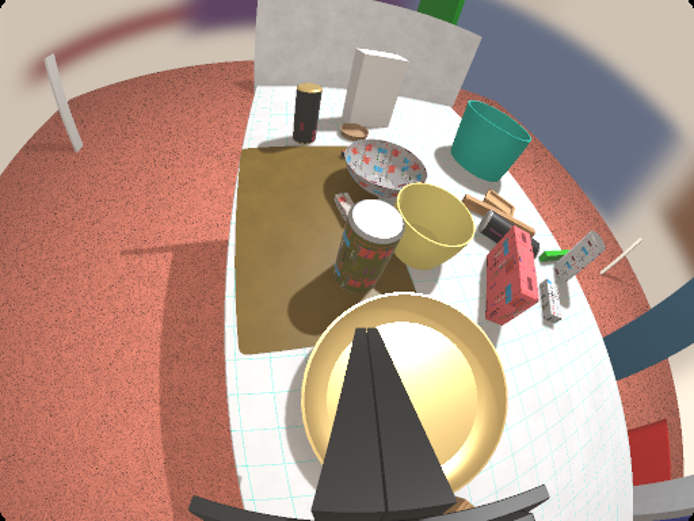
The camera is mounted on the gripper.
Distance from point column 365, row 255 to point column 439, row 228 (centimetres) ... 21.8 cm
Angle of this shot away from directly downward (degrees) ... 35°
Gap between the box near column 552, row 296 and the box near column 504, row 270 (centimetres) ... 10.8 cm
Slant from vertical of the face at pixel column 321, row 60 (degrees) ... 0°
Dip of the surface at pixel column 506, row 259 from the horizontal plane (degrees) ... 90°
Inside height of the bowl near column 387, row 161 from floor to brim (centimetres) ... 5.9 cm
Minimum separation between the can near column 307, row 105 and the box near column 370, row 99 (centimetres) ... 11.7 cm
